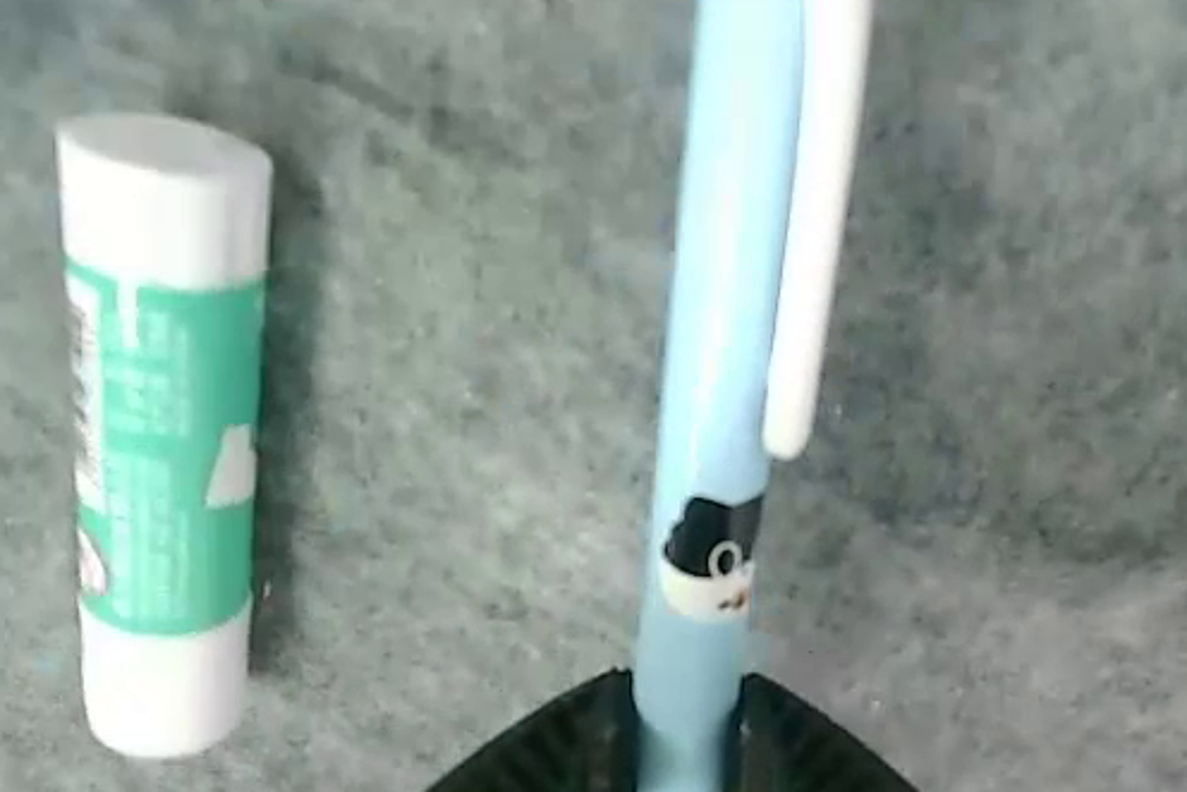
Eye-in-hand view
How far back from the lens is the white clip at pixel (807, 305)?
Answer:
10 centimetres.
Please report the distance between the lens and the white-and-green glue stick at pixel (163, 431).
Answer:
13 centimetres.
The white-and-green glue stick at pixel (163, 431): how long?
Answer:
9 centimetres.
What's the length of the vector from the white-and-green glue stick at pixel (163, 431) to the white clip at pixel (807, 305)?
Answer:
8 centimetres.
